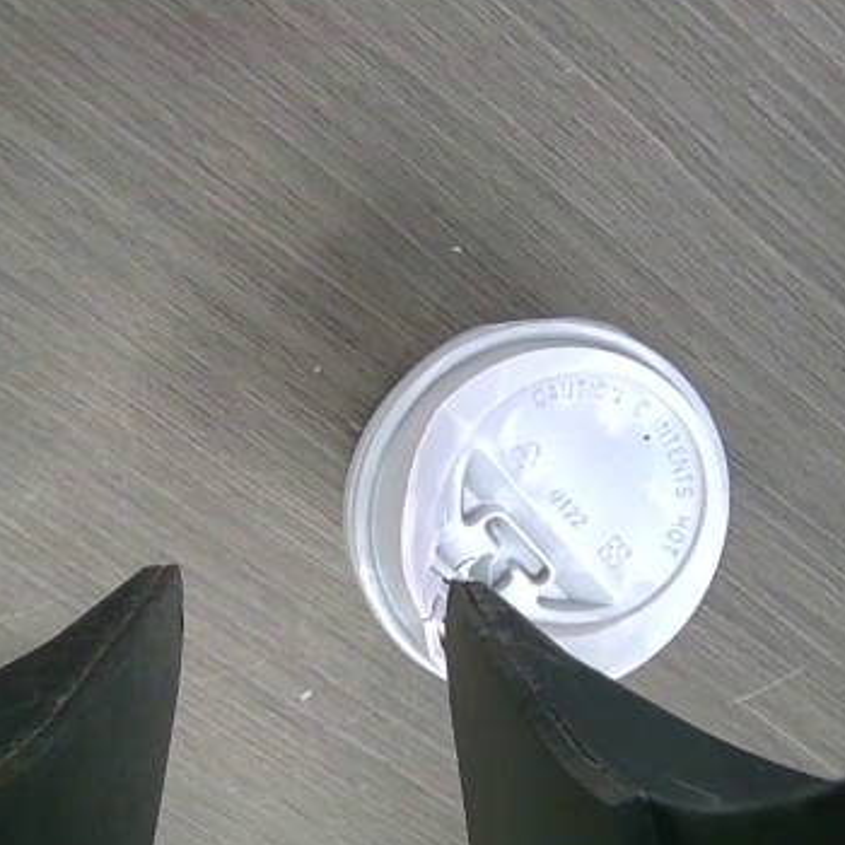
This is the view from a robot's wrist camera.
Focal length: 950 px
L/R offset to the round white plastic cup lid from the tips in cm? Roughly is fine. Answer in JSON. Positive means left.
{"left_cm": -6}
What forward advance puts the fingertips level with the round white plastic cup lid in cm? Roughly is fine. Answer in JSON.
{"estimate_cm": 5}
